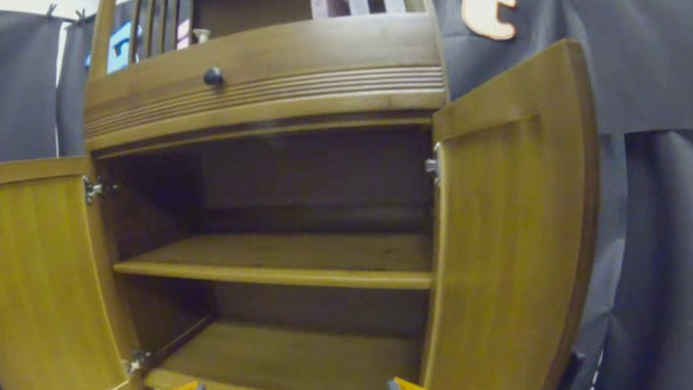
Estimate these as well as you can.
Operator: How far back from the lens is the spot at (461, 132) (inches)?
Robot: 11 inches or so.
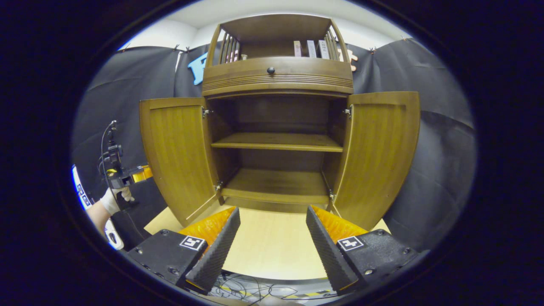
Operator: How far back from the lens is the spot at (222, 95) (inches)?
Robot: 15 inches or so.
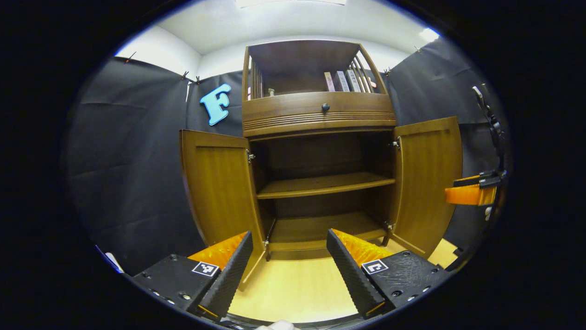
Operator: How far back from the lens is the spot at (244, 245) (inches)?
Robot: 5 inches or so.
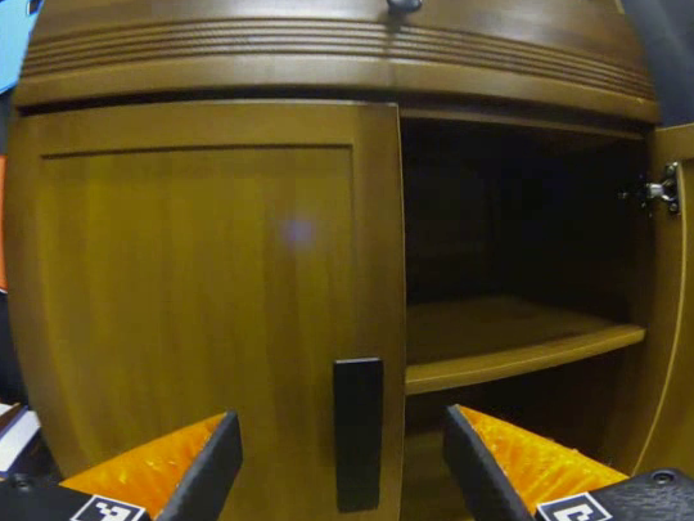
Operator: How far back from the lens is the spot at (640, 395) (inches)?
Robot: 13 inches or so.
